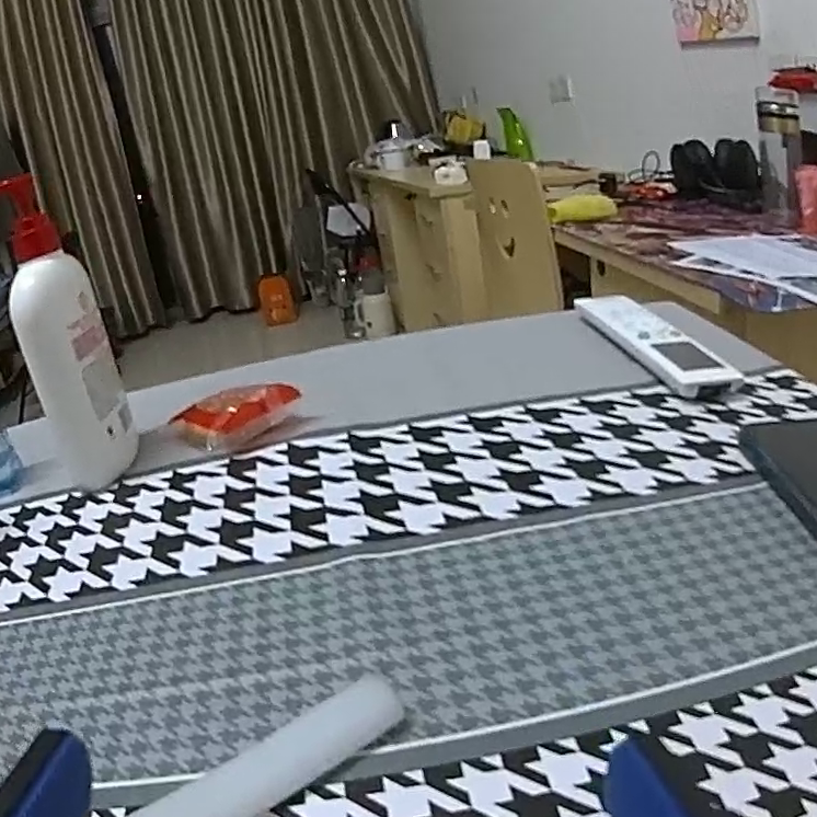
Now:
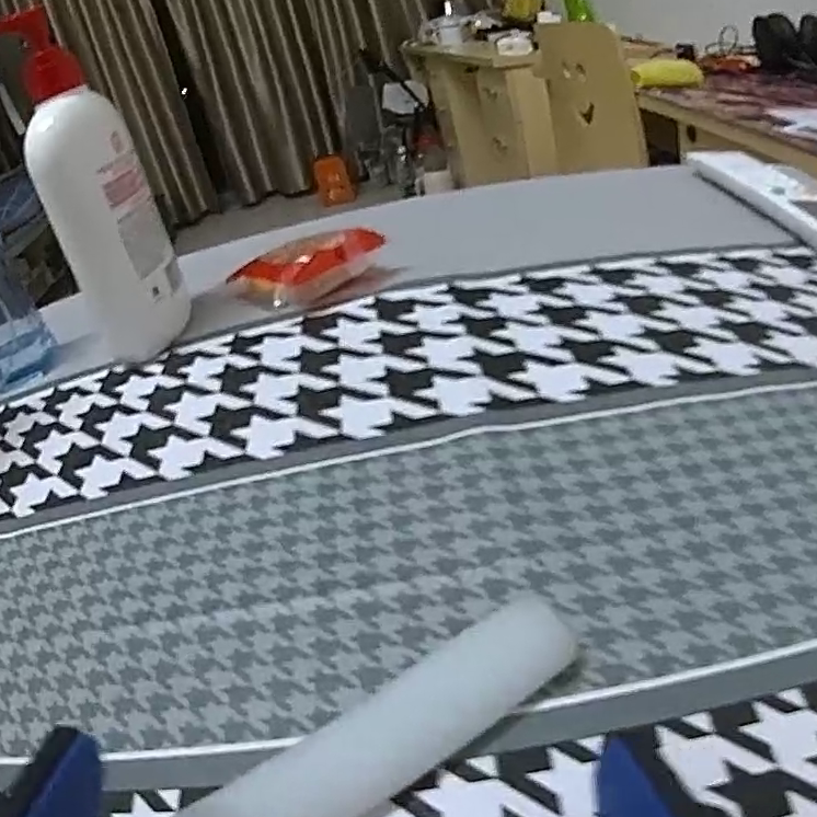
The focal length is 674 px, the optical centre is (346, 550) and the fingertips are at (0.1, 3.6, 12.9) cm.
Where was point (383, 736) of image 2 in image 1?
[263, 770]
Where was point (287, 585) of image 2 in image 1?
[206, 670]
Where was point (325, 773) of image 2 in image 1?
[224, 794]
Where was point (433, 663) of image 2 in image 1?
[299, 722]
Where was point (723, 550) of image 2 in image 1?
[528, 643]
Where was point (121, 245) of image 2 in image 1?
[84, 391]
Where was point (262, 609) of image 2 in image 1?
[187, 686]
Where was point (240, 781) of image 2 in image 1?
[164, 800]
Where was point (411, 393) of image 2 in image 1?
[307, 527]
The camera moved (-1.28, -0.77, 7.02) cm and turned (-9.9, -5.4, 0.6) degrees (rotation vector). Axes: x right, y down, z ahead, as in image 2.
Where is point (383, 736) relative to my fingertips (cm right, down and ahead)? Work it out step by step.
Match in image 1: (263, 770)
Lens distortion: small
Corrected for the turn = (263, 770) rotated by (9.9, 5.4, -0.6) degrees = (331, 646)
Parallax in y = 646 - 736 = -90 px
Pixels from centre = 646 - 550 = 96 px
Depth = (focal length * move down - pixels from centre * move ahead) / parallax = (674 * (-0.77) - 96 * 7.02) / (-90) = (-518.98 - 673.92) / (-90) = -1192.9 / (-90) = 13.3 cm
Right of the camera: about 0.7 cm
Down from the camera: about 3.8 cm
Offset = (right, down, depth) - fingertips = (0.7, 3.8, 13.3) - (0.1, 3.6, 12.9) = (0.6, 0.2, 0.4) cm
Between the fingers? yes
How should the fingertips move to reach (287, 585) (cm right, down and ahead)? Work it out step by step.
Match in image 1: (206, 670)
Lens distortion: too large to triangulate
Depth by eye: about 18.8 cm
Right of the camera = (x - centre x) * depth / focal length = (287 - 346) * 18.8 / 674 = -1.6 cm
Down from the camera = (y - centre y) * depth / focal length = (585 - 550) * 18.8 / 674 = 1.0 cm
Offset = (right, down, depth) - fingertips = (-1.6, 1.0, 18.8) - (0.1, 3.6, 12.9) = (-1.7, -2.6, 5.9) cm
Between the fingers? no
